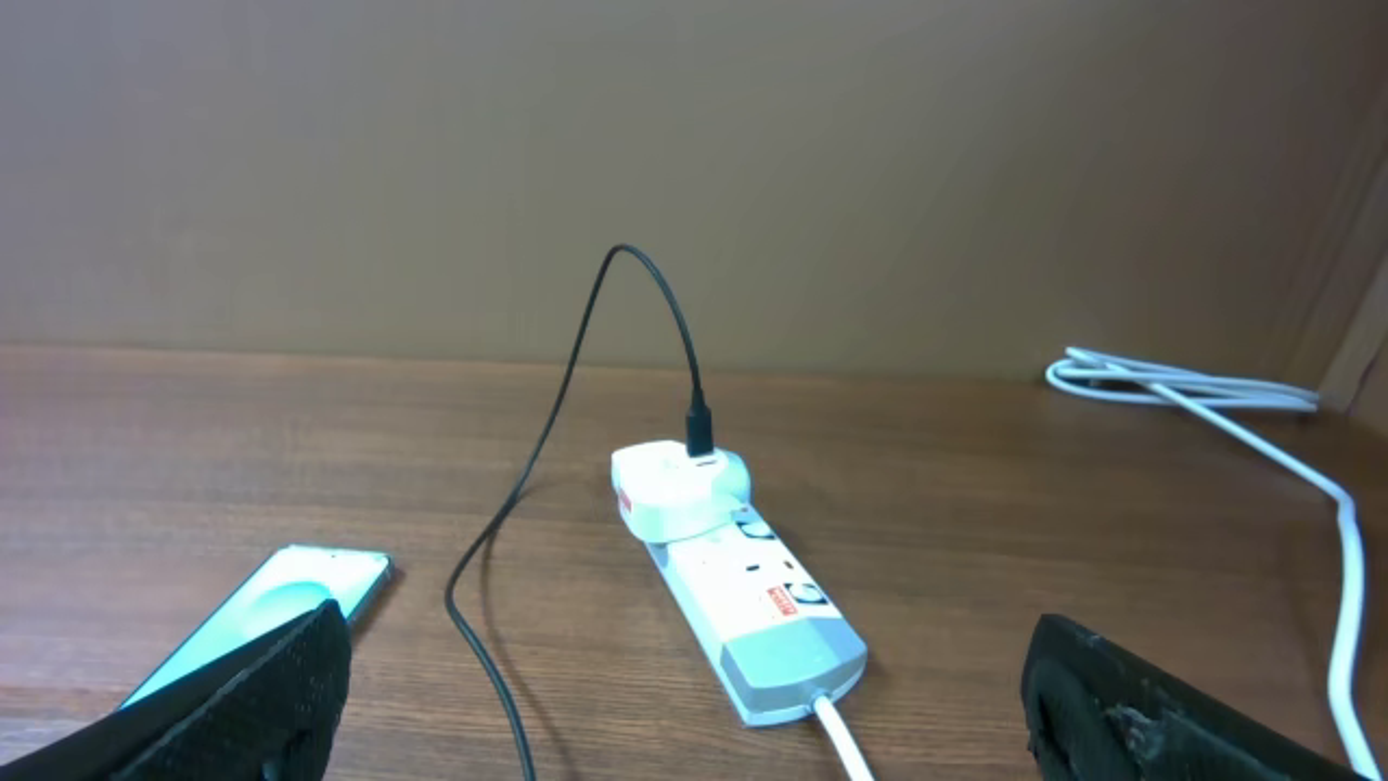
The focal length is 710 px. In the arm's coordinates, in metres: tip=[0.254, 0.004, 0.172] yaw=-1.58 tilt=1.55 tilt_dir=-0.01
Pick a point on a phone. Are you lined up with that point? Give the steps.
Phone: pixel (306, 575)
Going straight down, the gripper lands: below the image
Error right in the image ≈ -0.195 m
Error up in the image ≈ 0.216 m
Image right, in the arm's axes = (cos(yaw), sin(yaw)) = (cos(-1.58), sin(-1.58)) = (-0.009, -1.000)
Image up, in the arm's axes = (-sin(yaw), cos(yaw)) = (1.000, -0.009)
Move = error right · image right + error up · image up = -0.195 · (-0.009, -1.000) + 0.216 · (1.000, -0.009) = (0.218, 0.193) m
New position = tip + move = (0.254, 0.004) + (0.218, 0.193) = (0.472, 0.197) m
Length of the move = √(0.218² + 0.193²) = 0.291 m
Lined up (within 0.02 m)? 0.291 ≥ 0.02, so no
